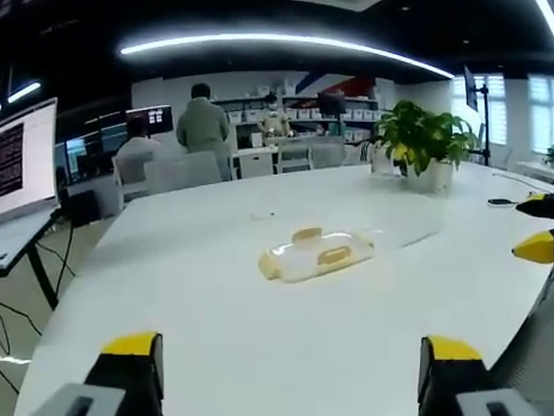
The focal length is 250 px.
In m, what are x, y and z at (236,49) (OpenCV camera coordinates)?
(-0.933, -3.460, 4.687)

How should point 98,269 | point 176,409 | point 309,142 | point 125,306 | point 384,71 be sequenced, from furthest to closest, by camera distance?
point 384,71 → point 309,142 → point 98,269 → point 125,306 → point 176,409

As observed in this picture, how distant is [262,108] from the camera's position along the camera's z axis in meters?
5.482

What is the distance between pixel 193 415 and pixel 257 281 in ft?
0.770

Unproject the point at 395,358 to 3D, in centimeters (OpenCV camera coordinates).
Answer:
(12.0, 15.3, 20.4)

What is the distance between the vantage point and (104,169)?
172.50 inches

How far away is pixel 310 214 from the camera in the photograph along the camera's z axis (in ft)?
2.161

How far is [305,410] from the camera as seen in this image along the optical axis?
165 millimetres

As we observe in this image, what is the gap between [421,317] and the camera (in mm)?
253

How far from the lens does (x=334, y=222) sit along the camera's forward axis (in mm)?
585

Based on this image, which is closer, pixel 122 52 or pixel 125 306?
pixel 125 306

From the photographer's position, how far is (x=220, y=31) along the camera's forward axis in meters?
3.512

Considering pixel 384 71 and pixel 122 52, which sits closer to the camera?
pixel 122 52

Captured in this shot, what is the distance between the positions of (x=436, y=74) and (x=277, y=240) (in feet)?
23.356

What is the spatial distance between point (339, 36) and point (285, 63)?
6.144 feet

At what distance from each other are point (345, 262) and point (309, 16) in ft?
14.537

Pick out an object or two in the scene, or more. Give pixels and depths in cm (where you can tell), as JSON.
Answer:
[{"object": "clear plastic food container", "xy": [315, 256]}, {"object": "potted plant", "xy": [425, 144], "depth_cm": 72.0}, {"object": "white table", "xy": [213, 330], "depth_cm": 27.6}, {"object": "stand", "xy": [0, 251]}]

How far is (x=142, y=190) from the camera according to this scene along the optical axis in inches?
86.01
